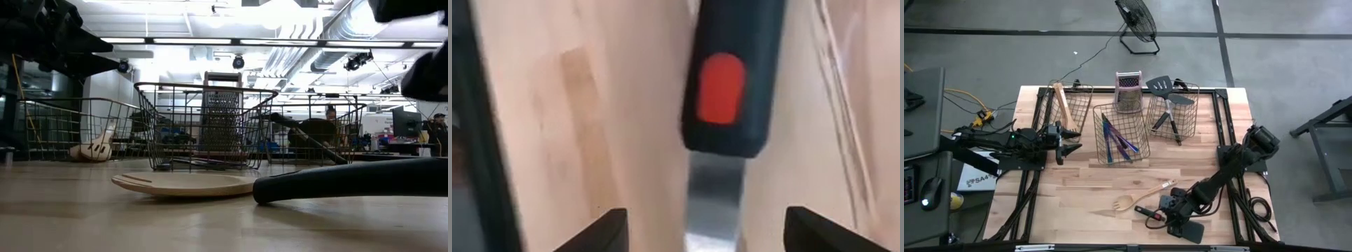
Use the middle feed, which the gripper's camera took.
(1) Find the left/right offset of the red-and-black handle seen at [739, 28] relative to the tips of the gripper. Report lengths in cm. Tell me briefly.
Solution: Looks like 0.8 centimetres to the right.
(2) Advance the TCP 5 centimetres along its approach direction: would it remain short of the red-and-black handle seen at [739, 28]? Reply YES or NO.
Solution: NO
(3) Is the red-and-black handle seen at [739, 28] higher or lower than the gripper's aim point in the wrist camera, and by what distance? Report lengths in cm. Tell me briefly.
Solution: Around 4.5 centimetres up, I think.
